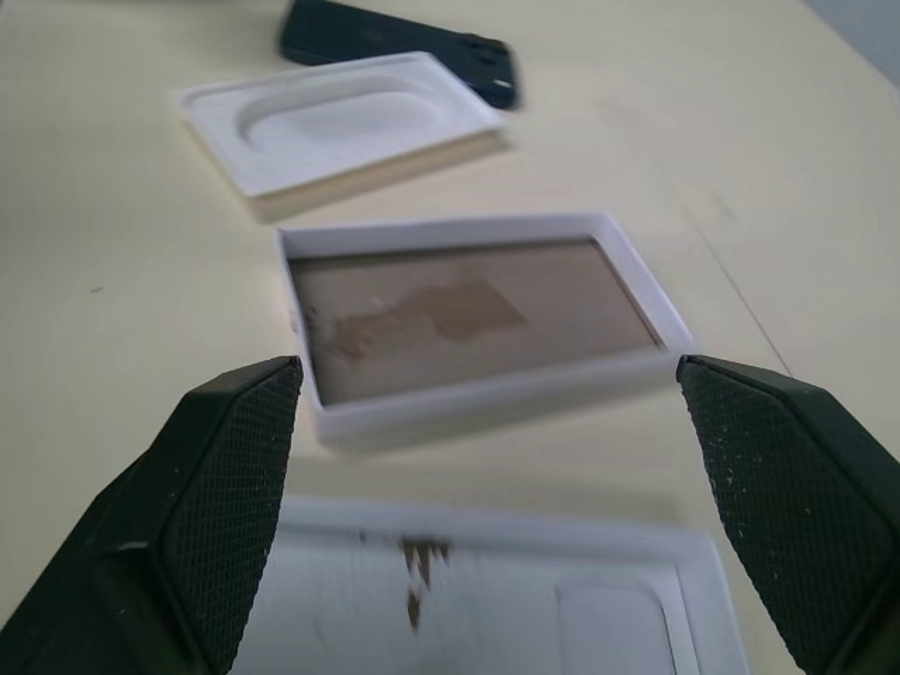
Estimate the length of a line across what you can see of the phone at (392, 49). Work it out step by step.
Physical span ≈ 15.9 cm
Opposite edges: (283, 25), (515, 77)
Span in pixels = √((515 - 283)² + (77 - 25)²) = 238 px
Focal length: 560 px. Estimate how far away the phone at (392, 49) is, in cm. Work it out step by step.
Distance from the camera = focal length · physical span / span in pixels = 560 · 15.9 / 238 = 37.4 cm
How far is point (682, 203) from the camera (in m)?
0.364
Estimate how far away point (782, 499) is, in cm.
7.2
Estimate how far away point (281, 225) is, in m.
0.271
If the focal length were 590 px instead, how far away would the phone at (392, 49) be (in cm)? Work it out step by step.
Distance from the camera = focal length · physical span / span in pixels = 590 · 15.9 / 238 = 39.4 cm
